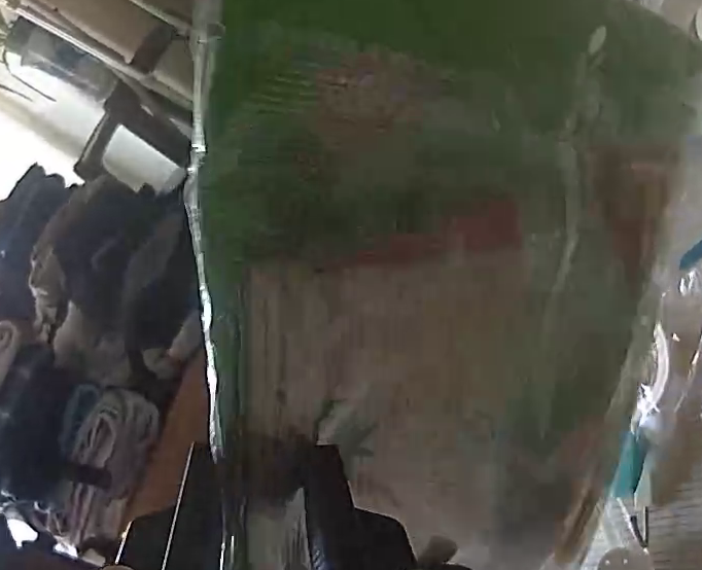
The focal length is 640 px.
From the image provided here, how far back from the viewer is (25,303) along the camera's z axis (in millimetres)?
1209

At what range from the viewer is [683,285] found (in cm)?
31.2

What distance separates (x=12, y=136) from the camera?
145.2 centimetres

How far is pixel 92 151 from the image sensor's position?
1.451 metres

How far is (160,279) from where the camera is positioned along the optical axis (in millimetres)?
1052

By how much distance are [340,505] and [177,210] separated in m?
1.078

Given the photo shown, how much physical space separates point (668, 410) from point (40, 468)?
0.883 m

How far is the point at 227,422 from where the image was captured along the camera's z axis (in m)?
0.111

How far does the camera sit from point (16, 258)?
3.518ft

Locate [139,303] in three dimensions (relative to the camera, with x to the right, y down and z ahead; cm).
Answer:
(-36.4, 3.1, 105.0)

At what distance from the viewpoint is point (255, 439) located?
0.114m

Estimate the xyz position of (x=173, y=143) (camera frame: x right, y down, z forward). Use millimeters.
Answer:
(-377, -307, 1299)

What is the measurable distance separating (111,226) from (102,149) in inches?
17.20

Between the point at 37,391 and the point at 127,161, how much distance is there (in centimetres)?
75.0

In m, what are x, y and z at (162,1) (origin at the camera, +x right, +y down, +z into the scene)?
(-0.582, -0.917, 1.821)

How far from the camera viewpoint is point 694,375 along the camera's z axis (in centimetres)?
28.4

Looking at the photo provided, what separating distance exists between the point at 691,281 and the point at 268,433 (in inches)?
10.94
